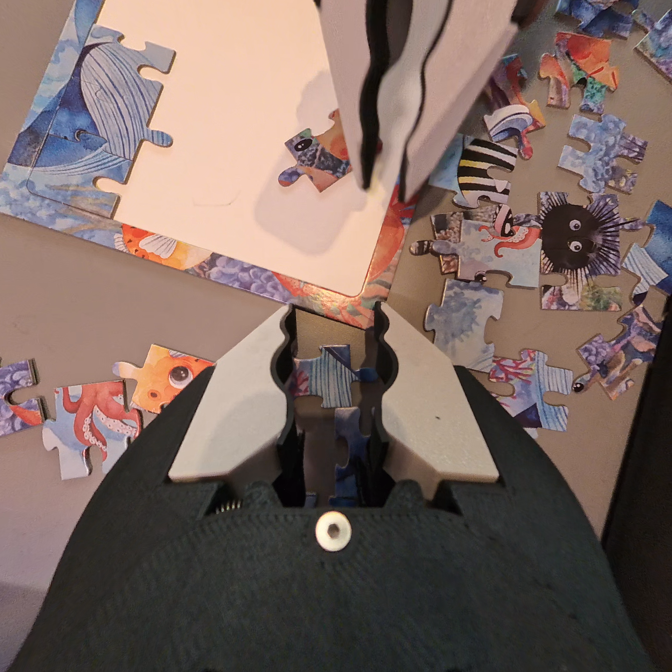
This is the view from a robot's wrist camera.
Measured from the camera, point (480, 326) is 15.8 cm away.
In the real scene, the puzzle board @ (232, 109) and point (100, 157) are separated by 7.7 cm, point to point.
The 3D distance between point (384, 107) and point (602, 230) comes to 14.4 cm.
